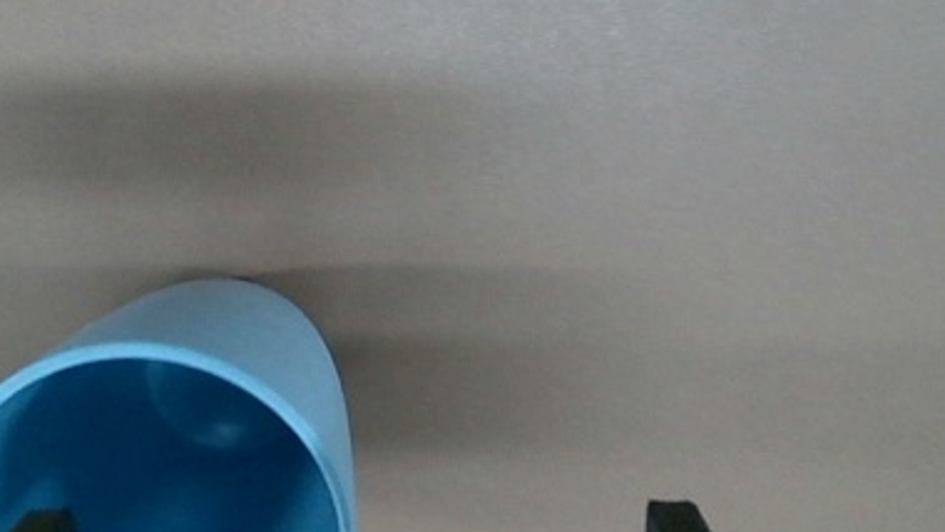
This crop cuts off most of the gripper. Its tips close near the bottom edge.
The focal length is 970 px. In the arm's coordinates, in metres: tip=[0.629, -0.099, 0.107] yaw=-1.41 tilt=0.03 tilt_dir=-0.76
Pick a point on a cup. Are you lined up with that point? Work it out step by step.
Cup: pixel (185, 423)
Where the gripper would land: (363, 515)
Error right in the image ≈ -0.054 m
Error up in the image ≈ -0.021 m (as if seen from straight overhead; perspective puts the point's pixel above the landing spot)
Image right, in the arm's axes = (cos(yaw), sin(yaw)) = (cos(-1.41), sin(-1.41)) = (0.160, -0.987)
Image up, in the arm's axes = (-sin(yaw), cos(yaw)) = (0.987, 0.160)
Move = error right × image right + error up × image up = -0.054 × (0.160, -0.987) + (-0.021) × (0.987, 0.160) = (-0.029, 0.050) m
Goal = tip + move = (0.629, -0.099) + (-0.029, 0.050) = (0.600, -0.049) m
Distance to move = √((-0.029)² + 0.050²) = 0.058 m
Lined up (within 0.02 m)? 0.058 ≥ 0.02, so no
